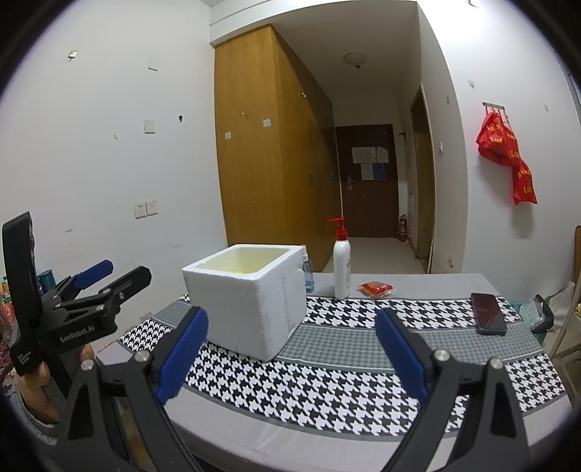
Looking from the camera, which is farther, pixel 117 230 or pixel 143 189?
pixel 143 189

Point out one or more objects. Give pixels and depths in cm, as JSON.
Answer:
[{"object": "houndstooth cloth", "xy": [326, 378], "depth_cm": 30.1}]

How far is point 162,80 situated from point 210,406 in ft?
5.790

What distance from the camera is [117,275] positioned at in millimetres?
942

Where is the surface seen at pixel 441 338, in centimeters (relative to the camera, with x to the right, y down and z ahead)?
(28.6, 17.5, 32.6)

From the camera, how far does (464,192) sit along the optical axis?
108.1cm

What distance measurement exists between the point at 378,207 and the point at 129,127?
3757 millimetres

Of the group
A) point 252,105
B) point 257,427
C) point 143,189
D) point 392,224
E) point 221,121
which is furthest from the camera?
point 392,224

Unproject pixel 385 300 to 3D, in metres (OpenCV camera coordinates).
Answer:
(0.229, 0.130, 0.498)

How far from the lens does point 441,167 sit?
4.930 ft

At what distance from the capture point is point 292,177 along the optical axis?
1717 mm

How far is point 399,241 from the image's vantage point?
3.443 metres

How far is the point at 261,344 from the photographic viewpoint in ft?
1.103

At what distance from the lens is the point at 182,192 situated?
1.382 m

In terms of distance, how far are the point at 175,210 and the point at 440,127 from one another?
2.128m

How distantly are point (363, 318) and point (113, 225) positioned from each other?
123.5cm

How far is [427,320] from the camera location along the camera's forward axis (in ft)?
1.275
